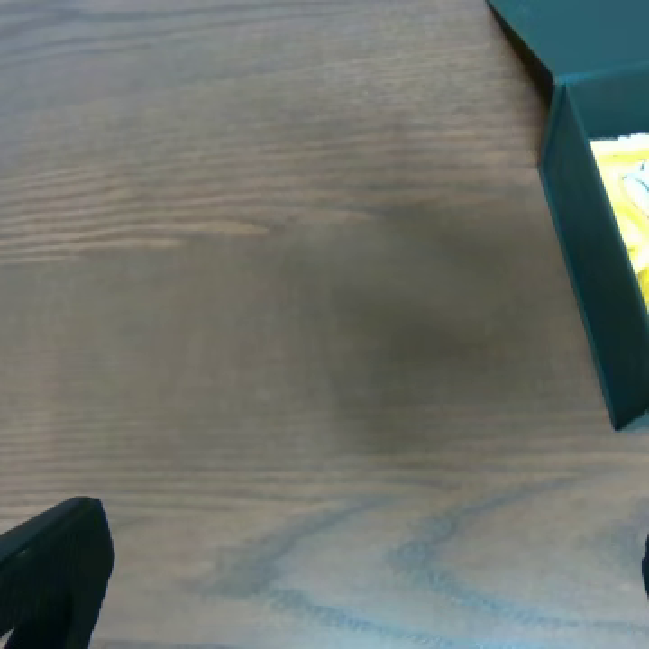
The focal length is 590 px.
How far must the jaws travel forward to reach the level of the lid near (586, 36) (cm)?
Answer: 31.6
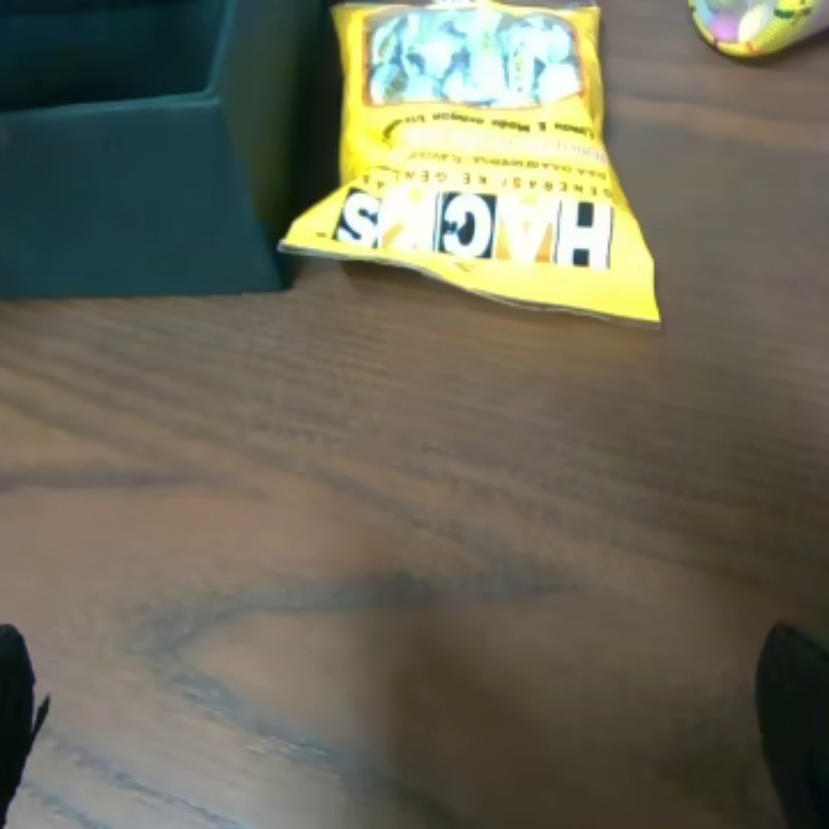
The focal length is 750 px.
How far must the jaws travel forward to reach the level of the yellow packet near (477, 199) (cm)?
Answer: 16.3
